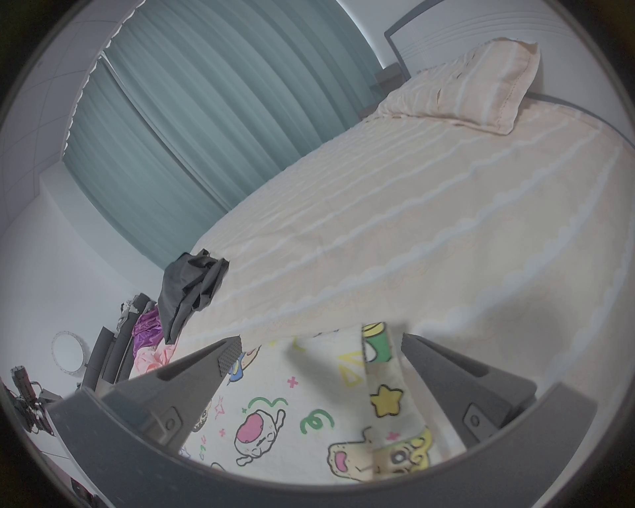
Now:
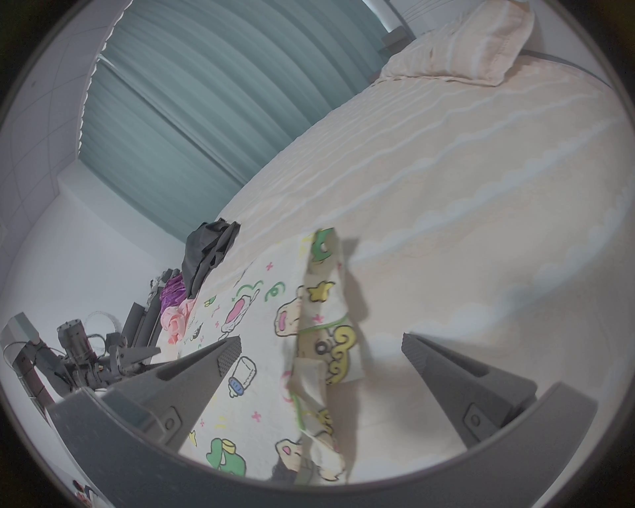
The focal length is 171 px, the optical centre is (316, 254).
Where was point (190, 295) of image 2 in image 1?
[168, 339]
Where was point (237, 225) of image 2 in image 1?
[225, 263]
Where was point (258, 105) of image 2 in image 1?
[250, 131]
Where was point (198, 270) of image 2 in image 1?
[179, 312]
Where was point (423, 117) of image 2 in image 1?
[445, 165]
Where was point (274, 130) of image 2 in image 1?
[262, 158]
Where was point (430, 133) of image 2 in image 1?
[460, 186]
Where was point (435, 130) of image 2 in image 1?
[464, 183]
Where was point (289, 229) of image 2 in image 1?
[305, 285]
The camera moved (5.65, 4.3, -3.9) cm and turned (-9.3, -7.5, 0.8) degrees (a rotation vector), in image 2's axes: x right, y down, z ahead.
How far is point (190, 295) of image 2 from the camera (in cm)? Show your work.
In image 1: (168, 339)
Lens distortion: too large to triangulate
Estimated depth ≈ 46.1 cm
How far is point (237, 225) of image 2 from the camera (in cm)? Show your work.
In image 1: (225, 263)
Lens distortion: too large to triangulate
Estimated depth ≈ 49.6 cm
